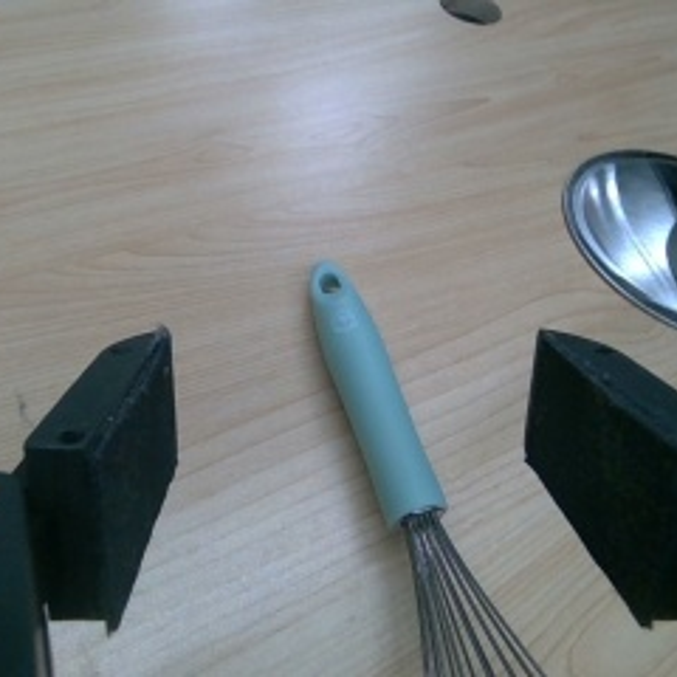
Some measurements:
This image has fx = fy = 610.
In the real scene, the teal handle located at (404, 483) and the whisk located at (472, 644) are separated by 5.6 cm, point to point.
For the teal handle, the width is 2.2 cm.
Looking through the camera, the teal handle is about 21.1 cm away.
